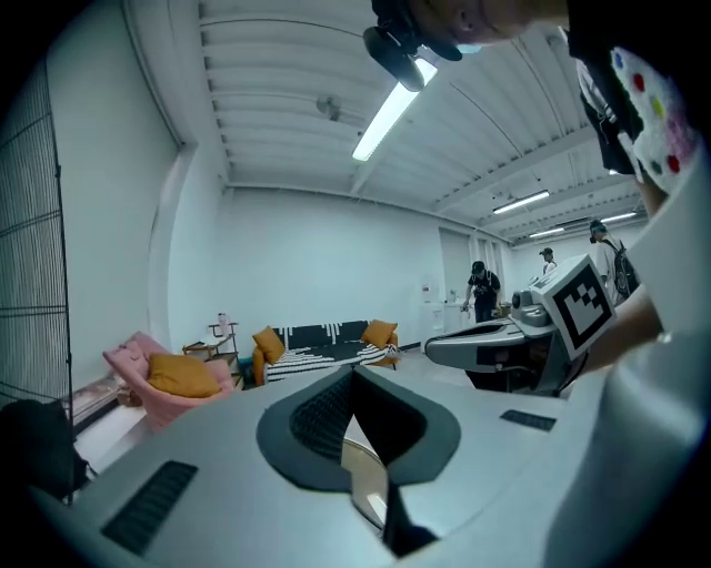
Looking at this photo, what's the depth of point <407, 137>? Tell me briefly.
The range from the camera to point <407, 137> is 5.1 feet.

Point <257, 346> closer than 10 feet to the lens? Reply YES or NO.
YES

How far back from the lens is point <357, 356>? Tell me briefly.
In camera coordinates, point <357, 356> has a depth of 5.9 feet.

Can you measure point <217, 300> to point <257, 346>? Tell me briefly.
distance from point <217, 300> to point <257, 346> is roughly 3.0 feet

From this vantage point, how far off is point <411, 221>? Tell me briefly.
The camera is separated from point <411, 221> by 10.1 feet.

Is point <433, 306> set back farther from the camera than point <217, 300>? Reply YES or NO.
YES

